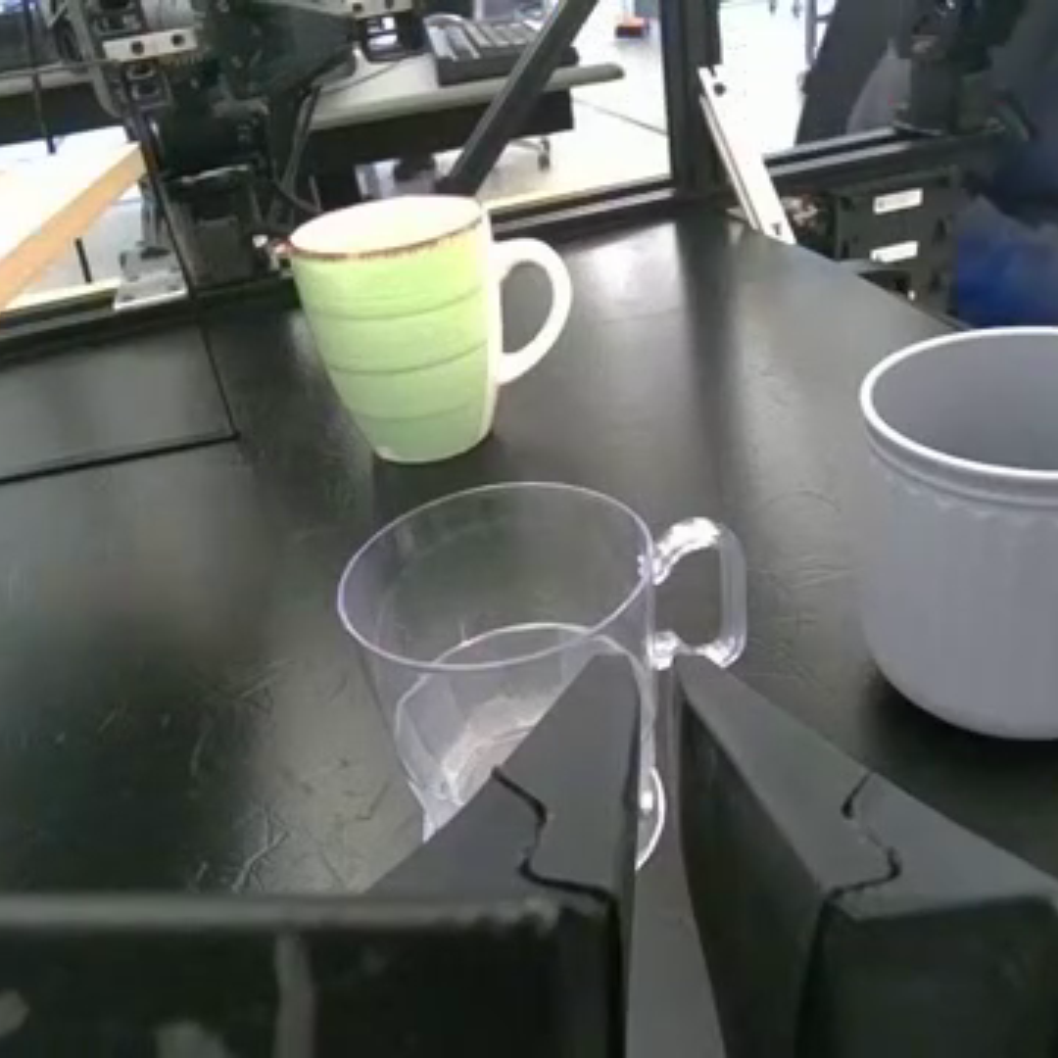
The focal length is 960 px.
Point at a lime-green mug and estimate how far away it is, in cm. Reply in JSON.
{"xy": [398, 260], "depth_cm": 37.9}
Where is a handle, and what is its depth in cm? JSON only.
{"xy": [521, 251], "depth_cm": 43.4}
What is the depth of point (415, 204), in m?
0.431
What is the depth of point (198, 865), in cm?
25.6
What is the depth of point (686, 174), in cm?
75.0
